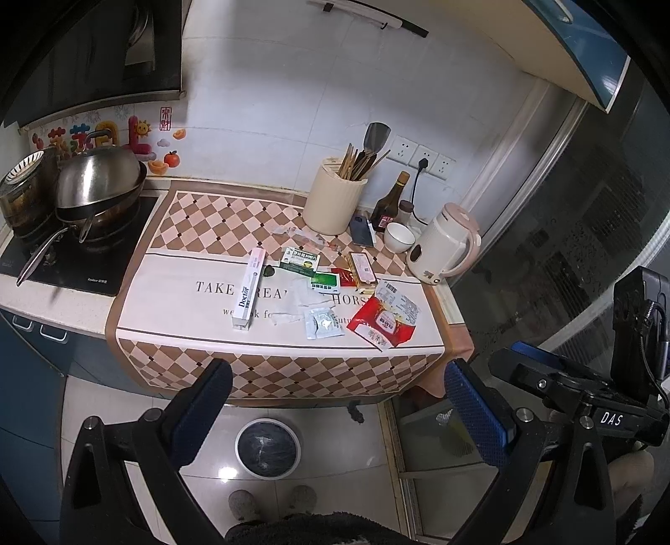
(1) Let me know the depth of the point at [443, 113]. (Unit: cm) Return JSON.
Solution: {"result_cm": 65.0}
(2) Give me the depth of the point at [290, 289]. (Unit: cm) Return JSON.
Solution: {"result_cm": 62.9}
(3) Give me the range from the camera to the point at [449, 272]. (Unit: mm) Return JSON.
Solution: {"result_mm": 745}
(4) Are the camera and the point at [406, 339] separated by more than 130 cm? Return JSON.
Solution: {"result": false}
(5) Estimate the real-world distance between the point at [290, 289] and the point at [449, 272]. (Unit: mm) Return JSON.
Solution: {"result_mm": 477}
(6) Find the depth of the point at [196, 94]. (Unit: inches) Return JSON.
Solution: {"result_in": 19.8}
